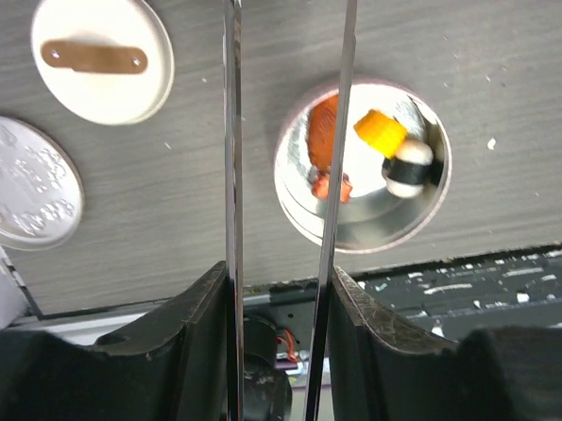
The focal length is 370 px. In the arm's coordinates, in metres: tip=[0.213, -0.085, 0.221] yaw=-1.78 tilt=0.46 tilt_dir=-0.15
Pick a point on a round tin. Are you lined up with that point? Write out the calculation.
Round tin: pixel (30, 184)
Going straight down, the gripper lands at: (286, 154)
Error right in the picture ≈ -0.253 m
Error up in the picture ≈ -0.036 m
Picture right, in the arm's axes = (cos(yaw), sin(yaw)) = (cos(-1.78), sin(-1.78)) = (-0.208, -0.978)
Picture up, in the arm's axes = (-sin(yaw), cos(yaw)) = (0.978, -0.208)
Move = error right * picture right + error up * picture up = -0.253 * (-0.208, -0.978) + (-0.036) * (0.978, -0.208) = (0.017, 0.255) m
New position = tip + move = (0.213, -0.085) + (0.017, 0.255) = (0.230, 0.170) m
Length of the move = sqrt(0.017^2 + 0.255^2) = 0.256 m
Lined up (within 0.02 m)? 0.256 >= 0.02, so no
